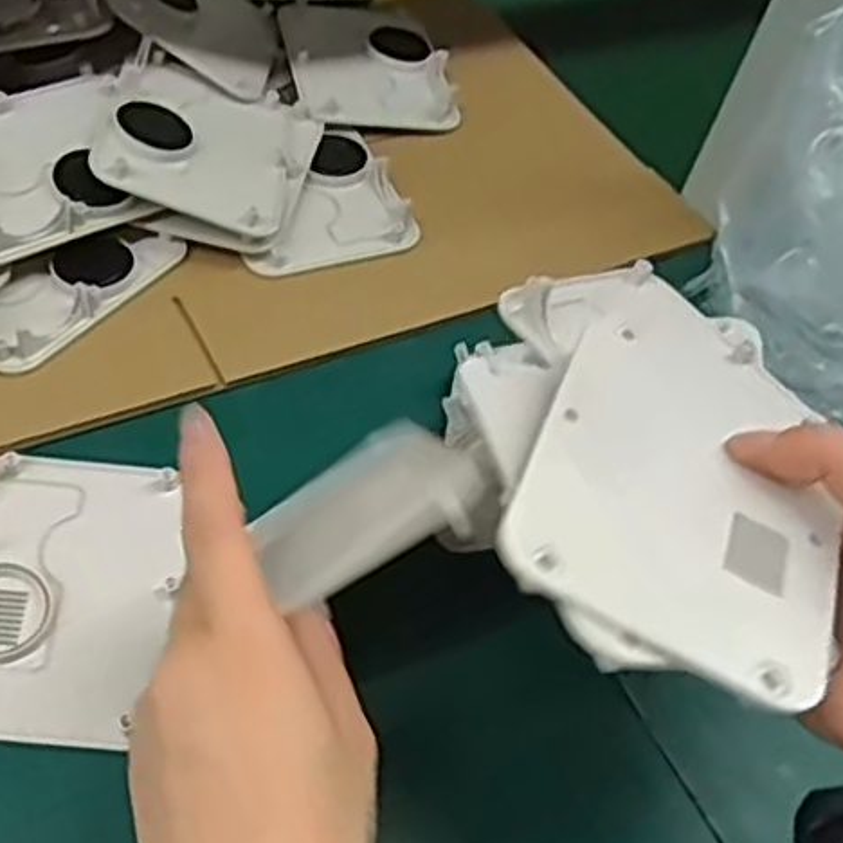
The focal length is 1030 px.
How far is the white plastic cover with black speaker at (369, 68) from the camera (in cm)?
64.0
